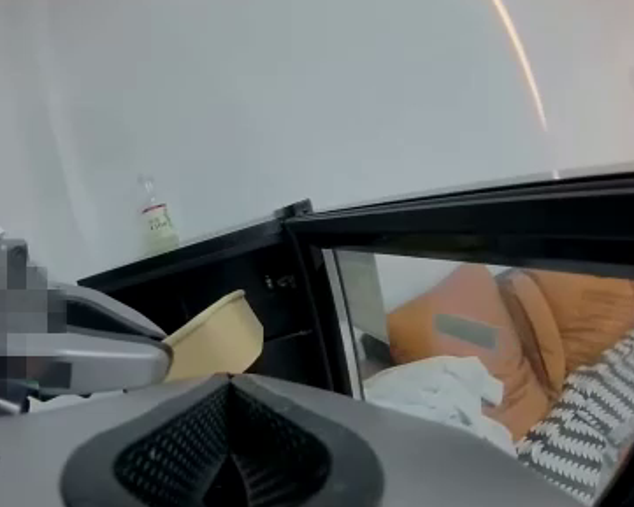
Is the spot at (x=227, y=158) nearer the camera than the spot at (x=348, y=221), or is it the reverse?
Answer:
the spot at (x=348, y=221)
Is the spot at (x=448, y=71) nearer the camera than the spot at (x=95, y=116), or is it the reverse?
Answer:
the spot at (x=95, y=116)
Distance from camera to the spot at (x=250, y=192): does it exceed 0.4 meters?
Answer:
yep
Estimate how far from the lens the spot at (x=132, y=188) is. Use m.
Answer:
0.602 meters
The spot at (x=324, y=181) closer than 1 meter to the lens?
Answer:
yep
Taking depth into account, what's the distance between the spot at (x=448, y=71) and the spot at (x=95, y=116) in m?
Answer:
1.094 meters
